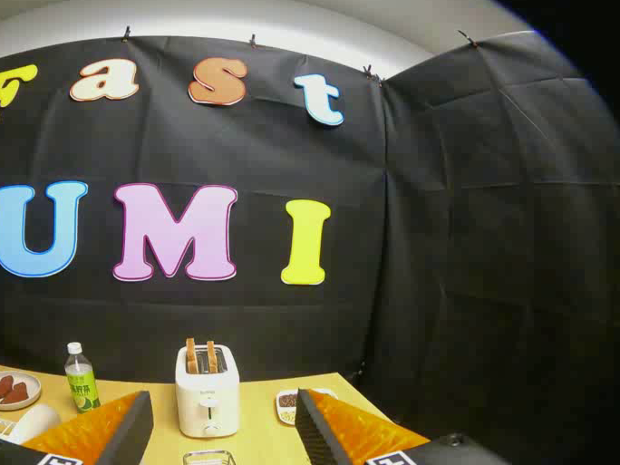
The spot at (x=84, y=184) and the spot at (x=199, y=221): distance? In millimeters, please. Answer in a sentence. distance from the spot at (x=84, y=184) to the spot at (x=199, y=221) is roughly 356 mm
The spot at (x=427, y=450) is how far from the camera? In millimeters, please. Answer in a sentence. In this image, the depth of the spot at (x=427, y=450) is roughly 64 mm.
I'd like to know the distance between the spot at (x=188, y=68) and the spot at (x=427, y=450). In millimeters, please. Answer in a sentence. The Euclidean distance from the spot at (x=188, y=68) to the spot at (x=427, y=450) measures 1091 mm.
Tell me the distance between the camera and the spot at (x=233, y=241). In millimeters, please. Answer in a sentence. The camera depth at the spot at (x=233, y=241) is 825 mm.
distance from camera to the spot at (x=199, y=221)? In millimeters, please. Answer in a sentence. The distance from the camera to the spot at (x=199, y=221) is 781 mm.
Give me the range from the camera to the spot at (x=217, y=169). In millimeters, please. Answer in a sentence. In this image, the depth of the spot at (x=217, y=169) is roughly 815 mm.
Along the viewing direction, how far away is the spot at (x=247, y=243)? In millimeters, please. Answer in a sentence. The camera is separated from the spot at (x=247, y=243) by 846 mm.
